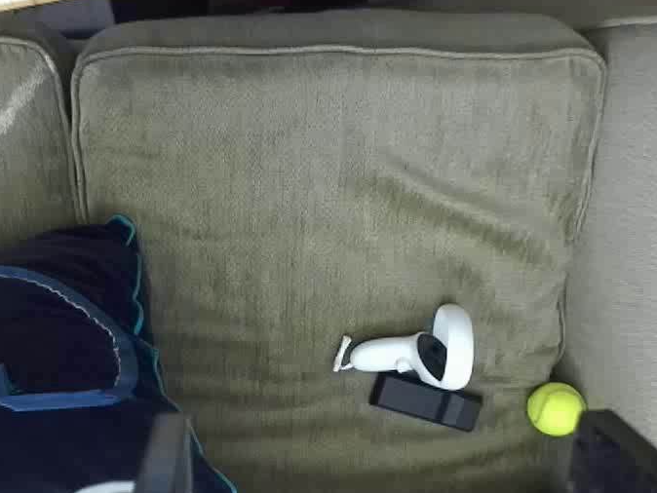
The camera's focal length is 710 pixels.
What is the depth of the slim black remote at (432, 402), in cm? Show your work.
Actual size ≈ 13.2 cm
Edge pixels: (373, 385), (477, 415)
Apparent size = √((477 − 373)² + (415 − 385)²) = 108 px
Distance from the camera = focal length × actual size / apparent size = 710 × 13.2 / 108 = 86.8 cm
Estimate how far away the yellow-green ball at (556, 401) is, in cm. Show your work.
Actual size ≈ 6.5 cm
Edge pixels: (541, 432), (567, 383)
Apparent size = √((567 − 541)² + (432 − 383)²) = 55 px
Distance from the camera = focal length × actual size / apparent size = 710 × 6.5 / 55 = 83.9 cm
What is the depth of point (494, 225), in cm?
79.2
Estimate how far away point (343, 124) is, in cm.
74.4
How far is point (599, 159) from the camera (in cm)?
78.0
